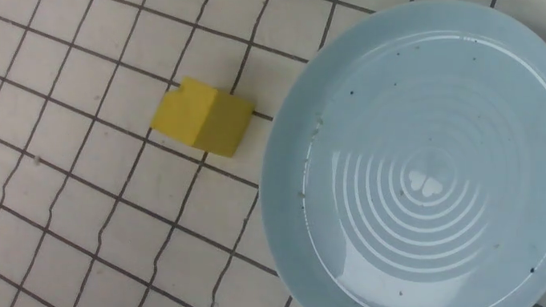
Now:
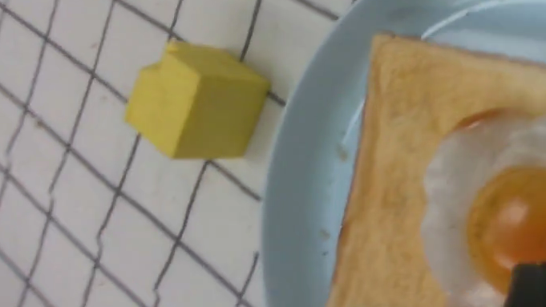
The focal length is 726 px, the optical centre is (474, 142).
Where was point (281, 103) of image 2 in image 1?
[265, 117]
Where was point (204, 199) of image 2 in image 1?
[199, 191]
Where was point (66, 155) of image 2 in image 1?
[67, 179]
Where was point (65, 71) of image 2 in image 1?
[67, 119]
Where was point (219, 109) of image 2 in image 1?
[223, 120]
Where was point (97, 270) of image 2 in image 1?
[95, 262]
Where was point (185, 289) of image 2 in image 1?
[182, 258]
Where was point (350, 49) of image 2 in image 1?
[319, 75]
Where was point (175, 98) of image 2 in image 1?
[197, 110]
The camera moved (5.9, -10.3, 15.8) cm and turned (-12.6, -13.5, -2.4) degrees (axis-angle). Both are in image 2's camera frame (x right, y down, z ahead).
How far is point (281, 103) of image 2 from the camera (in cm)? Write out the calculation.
In image 1: (265, 117)
Lens distortion: small
With the camera's turn undone = (265, 117) rotated by (12.6, 13.5, 2.4) degrees = (443, -48)
Shift in x = 443 - 281 = 162 px
Pixels from centre = 443 - 474 = -31 px
Depth = (focal length * move right - pixels from centre * move ahead) / shift = (726 * 5.9 - (-31) * 15.8) / 162 = (4283.4 - (-489.8)) / 162 = 4773.2 / 162 = 29.5 cm
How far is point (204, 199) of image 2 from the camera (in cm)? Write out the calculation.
In image 1: (199, 191)
Lens distortion: small
With the camera's turn undone = (199, 191) rotated by (12.6, 13.5, 2.4) degrees = (382, 24)
Shift in x = 382 - 204 = 178 px
Pixels from centre = 382 - 474 = -92 px
Depth = (focal length * move right - pixels from centre * move ahead) / shift = (726 * 5.9 - (-92) * 15.8) / 178 = (4283.4 - (-1453.6)) / 178 = 5737 / 178 = 32.2 cm
